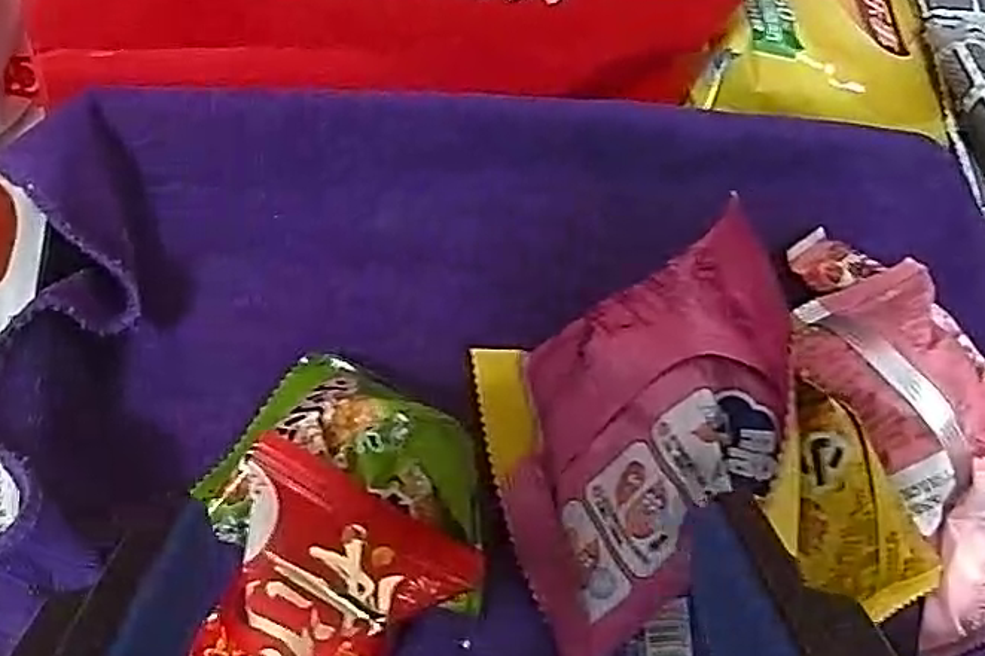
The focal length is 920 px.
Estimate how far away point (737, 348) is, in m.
0.22
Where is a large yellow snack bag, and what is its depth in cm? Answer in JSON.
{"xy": [825, 43], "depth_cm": 34.6}
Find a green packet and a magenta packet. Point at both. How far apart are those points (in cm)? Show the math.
Green packet: at (378, 430), depth ≈ 20.8 cm
Magenta packet: at (647, 430), depth ≈ 20.8 cm
Gap in the image plane ≈ 6.2 cm
Depth gap = 20.8 − 20.8 = 0.0 cm
Straight-line distance = √(gap in the image plane² + depth gap²) = √(6.2² + 0.0²) = 6.2 cm
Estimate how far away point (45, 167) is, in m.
0.24
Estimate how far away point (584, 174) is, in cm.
31.4
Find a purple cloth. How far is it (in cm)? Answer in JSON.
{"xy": [406, 208], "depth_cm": 29.9}
